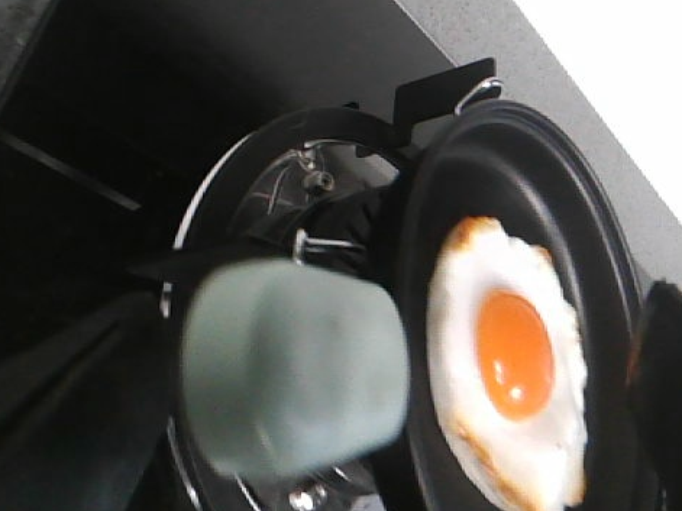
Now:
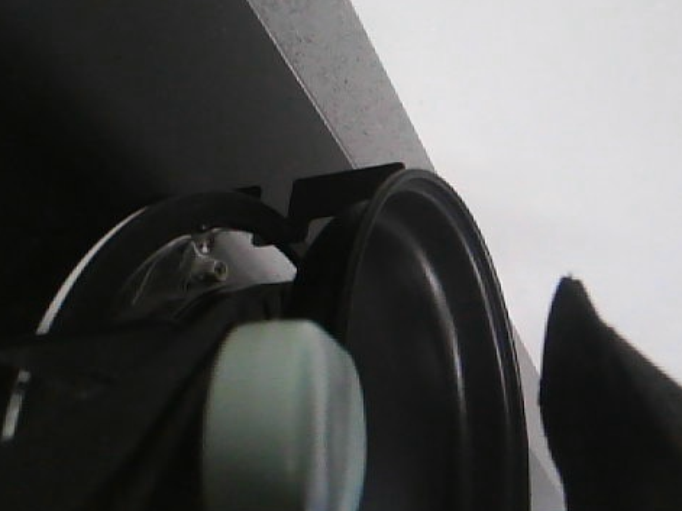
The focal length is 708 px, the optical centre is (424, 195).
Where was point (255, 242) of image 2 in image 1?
[358, 153]
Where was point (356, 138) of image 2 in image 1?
[465, 38]
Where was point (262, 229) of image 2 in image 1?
[367, 139]
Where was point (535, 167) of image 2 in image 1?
[665, 37]
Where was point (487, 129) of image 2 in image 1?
[607, 5]
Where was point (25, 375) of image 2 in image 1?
[168, 286]
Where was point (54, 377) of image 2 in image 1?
[189, 284]
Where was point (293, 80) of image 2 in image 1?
out of view
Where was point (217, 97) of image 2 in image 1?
[313, 22]
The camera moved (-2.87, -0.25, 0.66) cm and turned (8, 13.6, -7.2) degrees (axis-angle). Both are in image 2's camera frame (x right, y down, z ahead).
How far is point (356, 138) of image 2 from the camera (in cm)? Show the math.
In image 1: (465, 38)
Lens distortion: small
Without the rotation = (465, 38) rotated by (-8, -13.6, 7.2) degrees = (310, 134)
Parallax in x = 310 - 356 = -46 px
Pixels from centre = 310 - 424 = -114 px
Depth = (focal length * move right - pixels from centre * move ahead) / parallax = (708 * (-2.87) - (-114) * 0.66) / (-46) = (-2031.96 - (-75.24)) / (-46) = -1956.72 / (-46) = 42.5 cm
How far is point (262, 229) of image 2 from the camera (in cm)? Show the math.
In image 1: (367, 139)
Lens distortion: small
Without the rotation = (367, 139) rotated by (-8, -13.6, 7.2) degrees = (193, 220)
Parallax in x = 193 - 262 = -69 px
Pixels from centre = 193 - 424 = -231 px
Depth = (focal length * move right - pixels from centre * move ahead) / parallax = (708 * (-2.87) - (-231) * 0.66) / (-69) = (-2031.96 - (-152.46)) / (-69) = -1879.5 / (-69) = 27.2 cm
